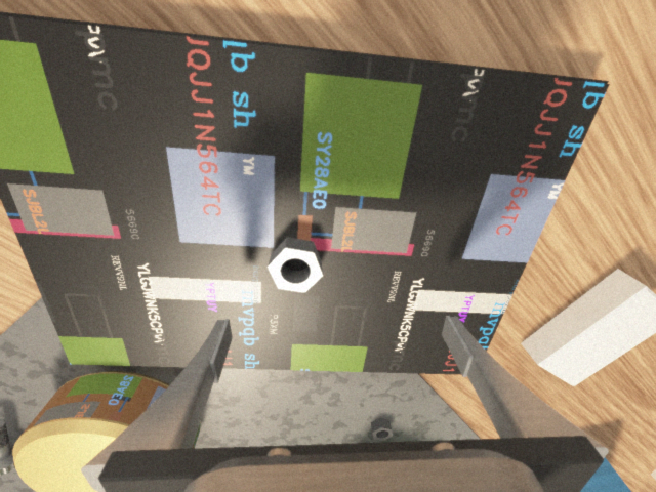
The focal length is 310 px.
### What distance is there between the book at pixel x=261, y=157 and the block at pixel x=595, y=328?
17.8 cm

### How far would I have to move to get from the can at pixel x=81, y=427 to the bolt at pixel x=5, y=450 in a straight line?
9.8 cm

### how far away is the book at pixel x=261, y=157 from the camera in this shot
11.3 cm

